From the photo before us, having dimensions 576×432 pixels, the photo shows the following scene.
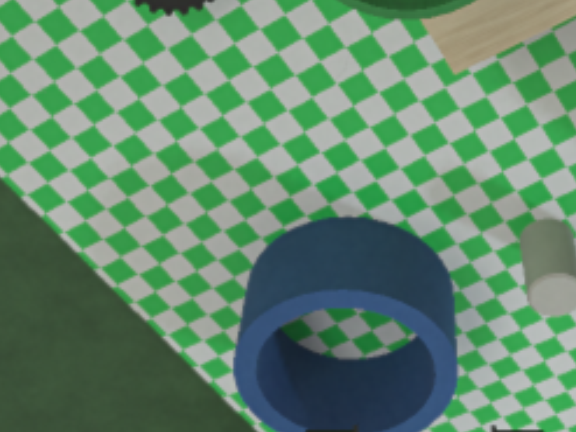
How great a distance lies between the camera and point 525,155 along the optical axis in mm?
445

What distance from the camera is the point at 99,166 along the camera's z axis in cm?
46.8

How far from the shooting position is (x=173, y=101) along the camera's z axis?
1.459 ft

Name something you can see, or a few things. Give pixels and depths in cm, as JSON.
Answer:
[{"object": "cylinder", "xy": [551, 267], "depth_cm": 43.7}]

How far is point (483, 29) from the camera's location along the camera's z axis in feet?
1.172
